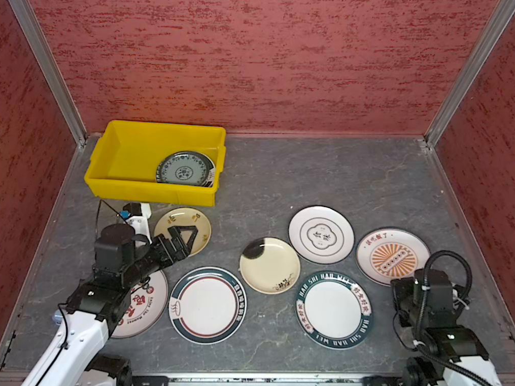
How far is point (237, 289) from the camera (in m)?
0.89
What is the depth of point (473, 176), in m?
1.07
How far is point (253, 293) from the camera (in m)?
0.89
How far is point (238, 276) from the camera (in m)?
0.91
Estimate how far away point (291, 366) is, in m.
0.79
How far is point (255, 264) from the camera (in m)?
0.95
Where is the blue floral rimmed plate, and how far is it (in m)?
(177, 168), 1.138 m
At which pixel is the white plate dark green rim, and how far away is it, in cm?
(209, 180), 110.5 cm
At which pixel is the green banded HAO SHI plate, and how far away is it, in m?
(334, 310), 0.877 m
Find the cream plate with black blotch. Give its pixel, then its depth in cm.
(268, 266), 93.8 cm
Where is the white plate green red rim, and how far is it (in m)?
(208, 306), 0.869 m
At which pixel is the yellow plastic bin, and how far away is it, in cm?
(126, 156), 118.3 cm
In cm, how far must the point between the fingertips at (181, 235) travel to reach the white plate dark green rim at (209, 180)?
31.0
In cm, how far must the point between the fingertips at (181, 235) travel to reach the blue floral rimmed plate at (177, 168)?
35.9
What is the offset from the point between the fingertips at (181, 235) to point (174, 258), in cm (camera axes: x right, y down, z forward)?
0.3, 2.8, -10.3
